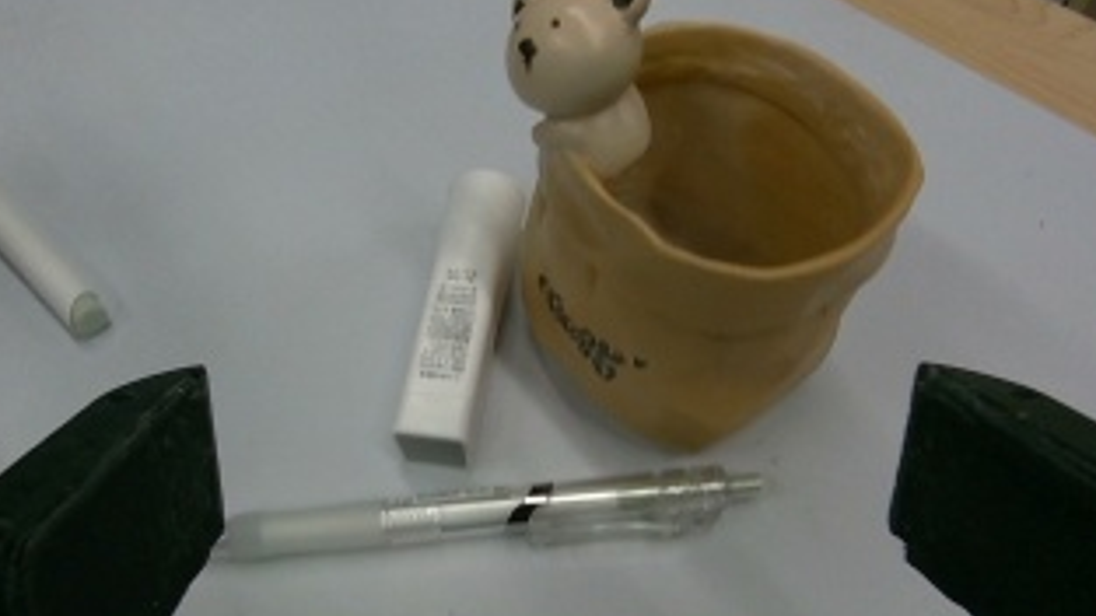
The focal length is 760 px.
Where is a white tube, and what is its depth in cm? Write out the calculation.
Position in the image: (456, 316)
Opposite edges: (426, 307), (497, 325)
Span in pixels = sqrt((497 - 426)**2 + (325 - 307)**2) = 73 px
Actual span ~ 2.0 cm
Depth = focal length * actual span / span in pixels = 760 * 2.0 / 73 = 20.8 cm
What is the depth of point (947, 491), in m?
0.083
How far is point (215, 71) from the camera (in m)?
0.305
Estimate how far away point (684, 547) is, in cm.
18.9
